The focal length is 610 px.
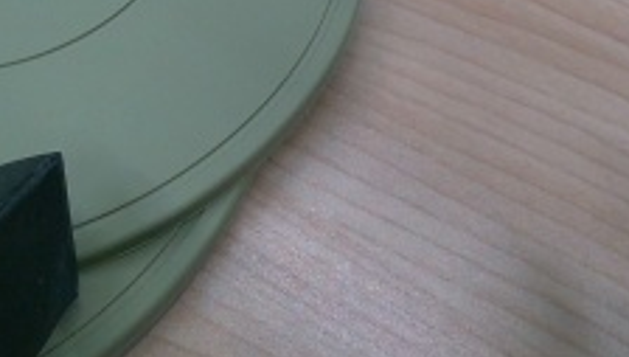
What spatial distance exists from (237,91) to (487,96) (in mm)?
59

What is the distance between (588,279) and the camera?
0.117m

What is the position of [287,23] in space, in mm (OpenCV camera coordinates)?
(-5, -27, 107)

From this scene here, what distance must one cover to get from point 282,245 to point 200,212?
0.054 ft

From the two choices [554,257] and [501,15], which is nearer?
[554,257]

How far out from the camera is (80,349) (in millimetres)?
98

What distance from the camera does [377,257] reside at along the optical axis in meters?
0.116

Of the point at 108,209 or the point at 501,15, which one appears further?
the point at 501,15

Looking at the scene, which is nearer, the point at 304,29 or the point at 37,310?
the point at 37,310

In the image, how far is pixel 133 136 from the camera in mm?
96

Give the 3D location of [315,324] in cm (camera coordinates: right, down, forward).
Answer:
(0.0, 2.6, 11.1)

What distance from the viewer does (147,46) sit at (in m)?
0.101

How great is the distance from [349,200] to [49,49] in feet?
0.199

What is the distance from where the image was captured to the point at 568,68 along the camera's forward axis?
5.33 inches

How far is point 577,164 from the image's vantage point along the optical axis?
12.6 centimetres

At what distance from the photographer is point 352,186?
121mm

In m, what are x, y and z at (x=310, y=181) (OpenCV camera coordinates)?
(-0.001, 0.000, 0.121)

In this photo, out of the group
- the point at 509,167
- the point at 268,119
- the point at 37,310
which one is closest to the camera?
the point at 37,310

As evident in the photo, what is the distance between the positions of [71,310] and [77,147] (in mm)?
25

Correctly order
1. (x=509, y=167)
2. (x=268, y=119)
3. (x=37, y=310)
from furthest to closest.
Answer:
(x=509, y=167) → (x=268, y=119) → (x=37, y=310)

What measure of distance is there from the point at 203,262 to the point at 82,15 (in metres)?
0.049

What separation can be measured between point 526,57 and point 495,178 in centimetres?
3.2

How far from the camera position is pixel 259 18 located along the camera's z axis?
106 millimetres
